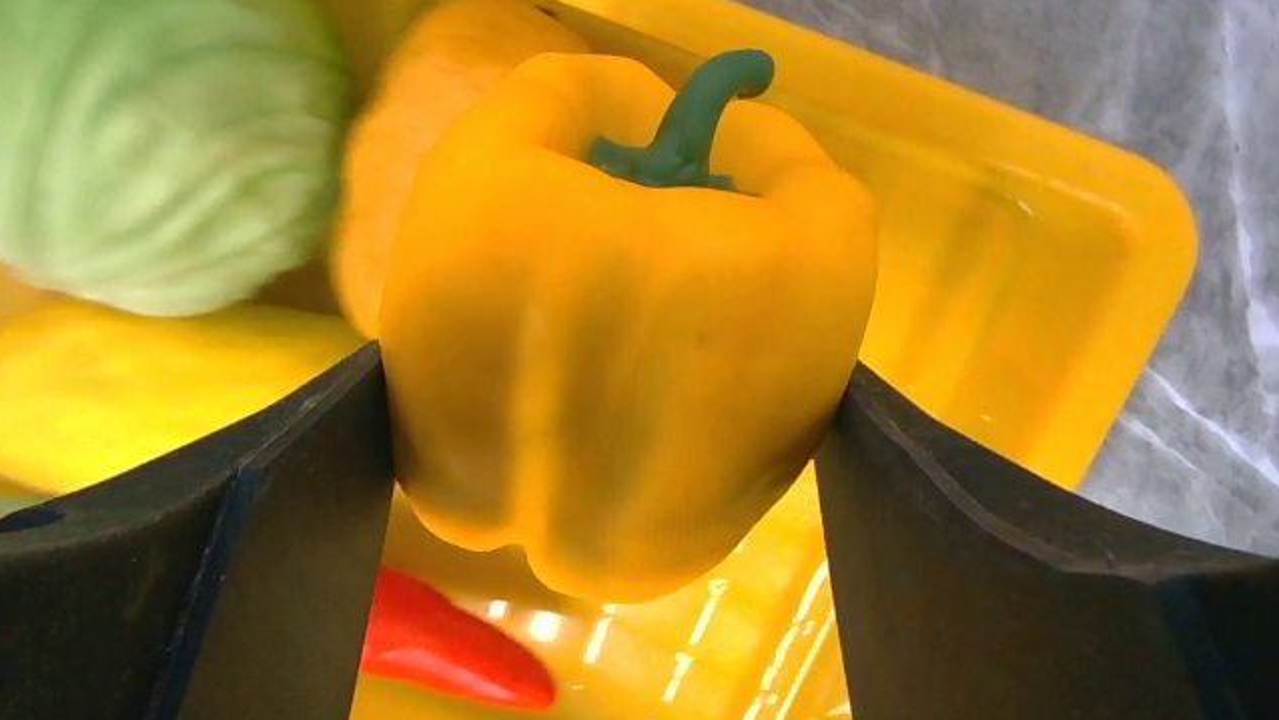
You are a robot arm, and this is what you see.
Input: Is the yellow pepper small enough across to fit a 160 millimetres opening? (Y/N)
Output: Y
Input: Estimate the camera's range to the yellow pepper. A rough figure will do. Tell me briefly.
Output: Somewhere near 105 millimetres.
